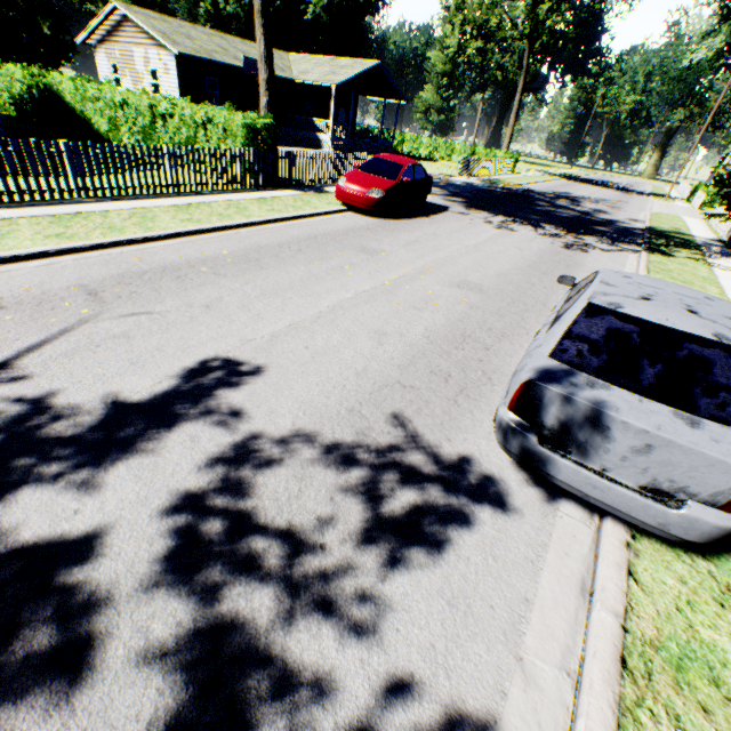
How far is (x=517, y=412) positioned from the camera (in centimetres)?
321

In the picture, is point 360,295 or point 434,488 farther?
point 360,295

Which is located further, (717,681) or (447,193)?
(447,193)

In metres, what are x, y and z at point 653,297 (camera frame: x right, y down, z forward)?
(2.83, -0.67, 3.58)

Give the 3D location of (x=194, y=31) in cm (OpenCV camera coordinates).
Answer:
(-1247, -2439, 2669)

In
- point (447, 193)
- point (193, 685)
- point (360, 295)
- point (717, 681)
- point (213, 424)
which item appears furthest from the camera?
point (447, 193)

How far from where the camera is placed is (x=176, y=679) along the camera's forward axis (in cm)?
203

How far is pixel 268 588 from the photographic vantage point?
2469 mm

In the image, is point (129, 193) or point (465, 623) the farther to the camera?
point (129, 193)

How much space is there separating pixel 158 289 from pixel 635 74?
3988 inches

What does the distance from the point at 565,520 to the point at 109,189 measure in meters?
12.2

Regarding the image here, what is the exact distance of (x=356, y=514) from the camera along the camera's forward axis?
3.02 meters

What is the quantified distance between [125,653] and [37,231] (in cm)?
799

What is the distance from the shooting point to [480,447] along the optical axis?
12.7 feet

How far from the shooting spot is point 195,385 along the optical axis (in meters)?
4.05

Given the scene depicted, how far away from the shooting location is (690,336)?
10.2 ft

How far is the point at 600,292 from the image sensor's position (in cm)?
366

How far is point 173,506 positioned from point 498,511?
8.92 feet

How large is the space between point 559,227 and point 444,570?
16487 millimetres

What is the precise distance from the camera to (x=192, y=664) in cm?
209

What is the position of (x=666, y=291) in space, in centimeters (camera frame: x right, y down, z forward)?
(311, -76, 378)

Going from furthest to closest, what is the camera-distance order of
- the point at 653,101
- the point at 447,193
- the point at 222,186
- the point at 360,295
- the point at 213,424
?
the point at 653,101
the point at 447,193
the point at 222,186
the point at 360,295
the point at 213,424

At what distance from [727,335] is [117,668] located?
5.01m
